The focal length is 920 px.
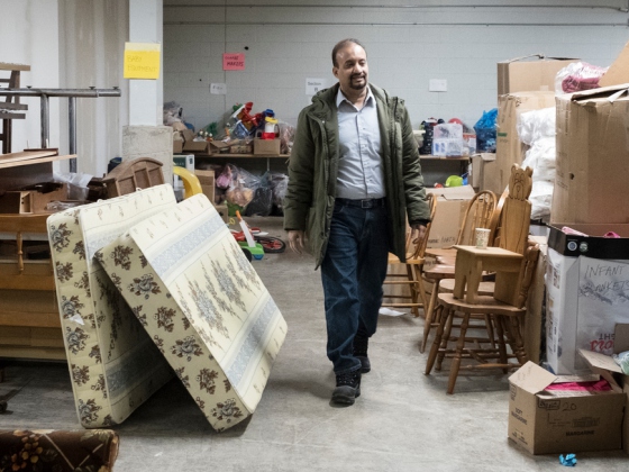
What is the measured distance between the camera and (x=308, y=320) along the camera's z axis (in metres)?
5.79

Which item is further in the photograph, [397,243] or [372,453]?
[397,243]

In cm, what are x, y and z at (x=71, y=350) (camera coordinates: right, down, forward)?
(-94, 44, 354)

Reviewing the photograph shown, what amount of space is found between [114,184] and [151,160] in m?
0.90

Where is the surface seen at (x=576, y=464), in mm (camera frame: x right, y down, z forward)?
(971, 847, 3448)

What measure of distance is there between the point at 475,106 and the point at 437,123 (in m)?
0.68

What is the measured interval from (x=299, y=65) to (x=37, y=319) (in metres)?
7.86

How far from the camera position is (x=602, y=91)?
432 centimetres

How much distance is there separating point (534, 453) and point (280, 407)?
44.2 inches

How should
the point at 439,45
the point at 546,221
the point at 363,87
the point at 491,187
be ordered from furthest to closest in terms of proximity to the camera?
the point at 439,45 → the point at 491,187 → the point at 546,221 → the point at 363,87

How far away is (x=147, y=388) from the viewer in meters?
4.01

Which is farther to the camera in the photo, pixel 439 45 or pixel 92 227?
pixel 439 45

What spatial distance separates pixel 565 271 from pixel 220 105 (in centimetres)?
836

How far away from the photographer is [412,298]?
6063 millimetres

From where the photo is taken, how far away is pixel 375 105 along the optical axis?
424 centimetres

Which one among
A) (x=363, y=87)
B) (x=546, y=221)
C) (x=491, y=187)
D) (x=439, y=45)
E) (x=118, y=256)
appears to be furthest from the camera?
(x=439, y=45)

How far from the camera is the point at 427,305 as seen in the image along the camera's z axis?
218 inches

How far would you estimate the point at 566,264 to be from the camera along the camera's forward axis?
3855 millimetres

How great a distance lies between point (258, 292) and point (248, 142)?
21.4 ft

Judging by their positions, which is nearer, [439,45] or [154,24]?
[154,24]

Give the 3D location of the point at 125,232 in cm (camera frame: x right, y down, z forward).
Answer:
(-79, -2, 381)

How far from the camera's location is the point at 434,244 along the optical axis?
20.4ft

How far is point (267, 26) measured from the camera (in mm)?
11491
